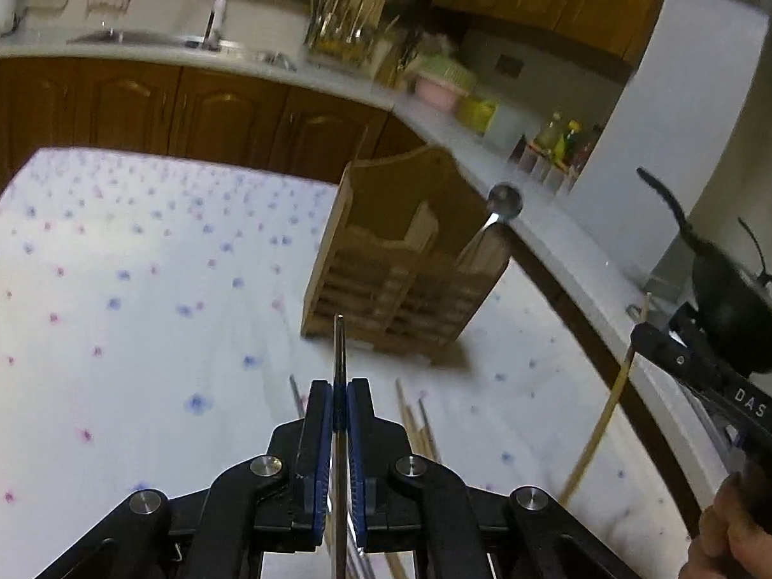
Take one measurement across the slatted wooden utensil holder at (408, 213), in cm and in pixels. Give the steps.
Real span ≈ 18.5 cm
Opposite edges: (384, 350), (445, 151)
Span in pixels = √((445 - 384)² + (350 - 151)²) = 208 px
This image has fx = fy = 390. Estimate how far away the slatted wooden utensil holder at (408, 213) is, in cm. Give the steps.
Depth = focal length · real span / span in pixels = 390 · 18.5 / 208 = 34.7 cm
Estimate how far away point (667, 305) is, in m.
0.70
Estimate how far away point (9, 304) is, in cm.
24.7
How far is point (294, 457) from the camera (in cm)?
7.7
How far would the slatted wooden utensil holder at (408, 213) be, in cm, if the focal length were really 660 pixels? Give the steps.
Depth = focal length · real span / span in pixels = 660 · 18.5 / 208 = 58.7 cm
